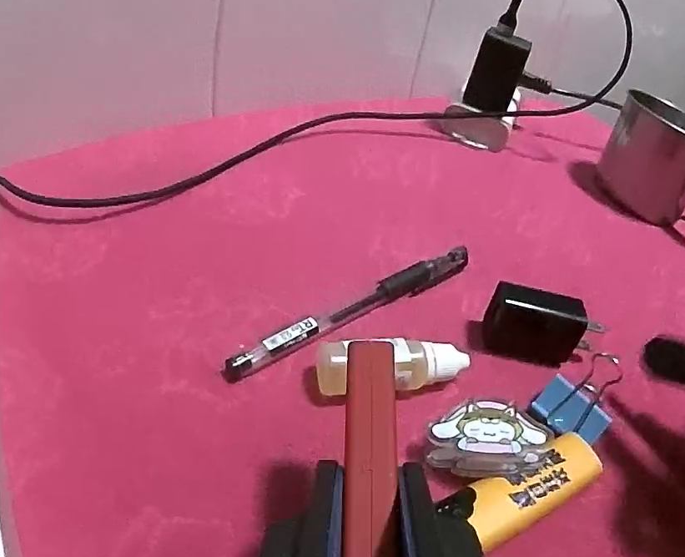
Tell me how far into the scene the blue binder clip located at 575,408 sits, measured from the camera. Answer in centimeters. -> 19.0cm, roughly.
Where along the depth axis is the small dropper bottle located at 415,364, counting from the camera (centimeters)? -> Looks like 19.2cm.
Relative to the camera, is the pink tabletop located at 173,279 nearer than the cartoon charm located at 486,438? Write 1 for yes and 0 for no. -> 0
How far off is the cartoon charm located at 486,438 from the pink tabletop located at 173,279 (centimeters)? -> Roughly 15.4cm in a straight line.
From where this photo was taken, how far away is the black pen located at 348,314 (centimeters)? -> Maybe 22.5cm.
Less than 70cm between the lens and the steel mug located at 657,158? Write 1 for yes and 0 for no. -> 1
